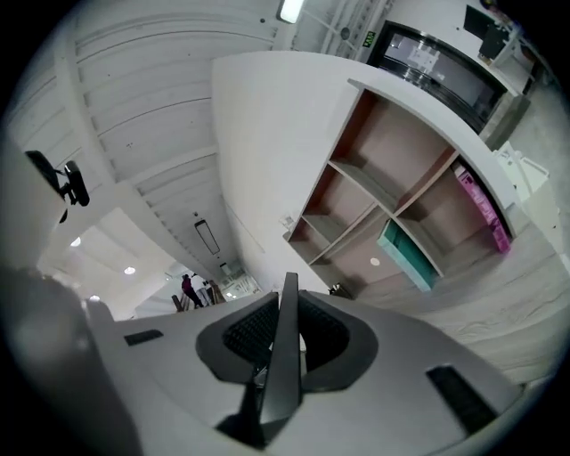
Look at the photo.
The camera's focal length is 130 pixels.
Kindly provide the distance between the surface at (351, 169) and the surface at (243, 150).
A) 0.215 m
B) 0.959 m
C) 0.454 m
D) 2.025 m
B
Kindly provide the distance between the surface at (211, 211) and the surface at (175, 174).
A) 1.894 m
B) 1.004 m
B
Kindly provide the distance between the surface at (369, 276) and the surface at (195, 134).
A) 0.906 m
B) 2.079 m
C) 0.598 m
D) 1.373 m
B
